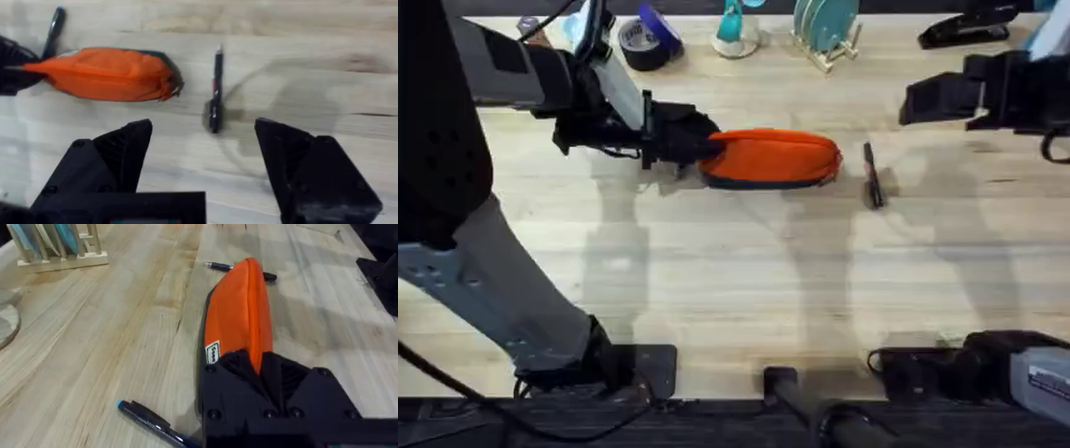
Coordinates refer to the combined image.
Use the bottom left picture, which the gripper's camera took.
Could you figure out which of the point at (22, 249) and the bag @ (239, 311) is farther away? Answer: point at (22, 249)
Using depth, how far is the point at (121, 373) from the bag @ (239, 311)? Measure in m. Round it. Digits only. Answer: 0.15
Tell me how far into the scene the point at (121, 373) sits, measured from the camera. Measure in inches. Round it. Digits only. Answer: 10
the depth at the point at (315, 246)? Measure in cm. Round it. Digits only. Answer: 58
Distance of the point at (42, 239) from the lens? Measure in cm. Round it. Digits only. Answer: 32
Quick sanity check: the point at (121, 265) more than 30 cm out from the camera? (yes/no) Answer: Yes
